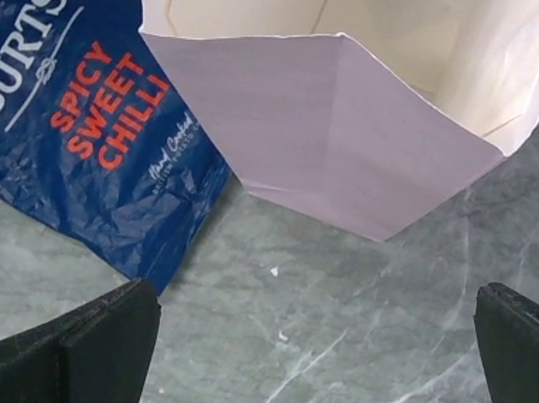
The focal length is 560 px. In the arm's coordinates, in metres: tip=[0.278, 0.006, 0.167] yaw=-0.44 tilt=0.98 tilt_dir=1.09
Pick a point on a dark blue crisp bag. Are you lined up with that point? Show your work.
Dark blue crisp bag: pixel (30, 85)
Spot straight below the gripper: (313, 281)
Error right in the image ≈ -0.151 m
Error up in the image ≈ 0.102 m
Image right, in the arm's axes = (cos(yaw), sin(yaw)) = (cos(-0.44), sin(-0.44)) = (0.905, -0.426)
Image up, in the arm's axes = (-sin(yaw), cos(yaw)) = (0.426, 0.905)
Move = error right * image right + error up * image up = -0.151 * (0.905, -0.426) + 0.102 * (0.426, 0.905) = (-0.093, 0.157) m
New position = tip + move = (0.278, 0.006) + (-0.093, 0.157) = (0.185, 0.163) m
Length of the move = sqrt((-0.093)^2 + 0.157^2) = 0.182 m
Lined up (within 0.02 m)? 0.182 >= 0.02, so no
